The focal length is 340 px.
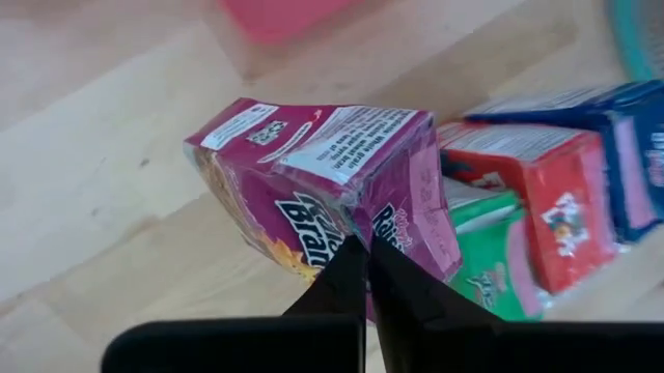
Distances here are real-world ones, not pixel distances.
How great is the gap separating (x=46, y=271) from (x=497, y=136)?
0.973 ft

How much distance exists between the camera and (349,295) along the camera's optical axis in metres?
0.067

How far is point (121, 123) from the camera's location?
21.0cm

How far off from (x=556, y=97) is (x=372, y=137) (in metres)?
0.146

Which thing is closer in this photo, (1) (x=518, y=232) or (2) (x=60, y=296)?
(1) (x=518, y=232)

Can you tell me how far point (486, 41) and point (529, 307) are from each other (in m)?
0.188

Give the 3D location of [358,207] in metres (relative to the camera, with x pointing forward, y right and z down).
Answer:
(0.094, 0.007, 0.005)

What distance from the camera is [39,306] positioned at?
227mm

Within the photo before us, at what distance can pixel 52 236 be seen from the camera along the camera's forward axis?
21.8 centimetres

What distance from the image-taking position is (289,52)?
22.1cm

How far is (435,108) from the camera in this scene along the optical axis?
0.251m

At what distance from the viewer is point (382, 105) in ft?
0.796

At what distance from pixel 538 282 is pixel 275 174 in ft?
0.443

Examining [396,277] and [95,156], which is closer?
[396,277]

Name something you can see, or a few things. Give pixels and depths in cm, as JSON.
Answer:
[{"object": "purple box", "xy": [332, 170], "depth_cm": 9.9}]

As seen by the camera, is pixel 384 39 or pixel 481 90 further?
pixel 481 90

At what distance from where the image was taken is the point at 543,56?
25.9cm

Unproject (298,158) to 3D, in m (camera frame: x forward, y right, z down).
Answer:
(0.113, -0.012, -0.011)
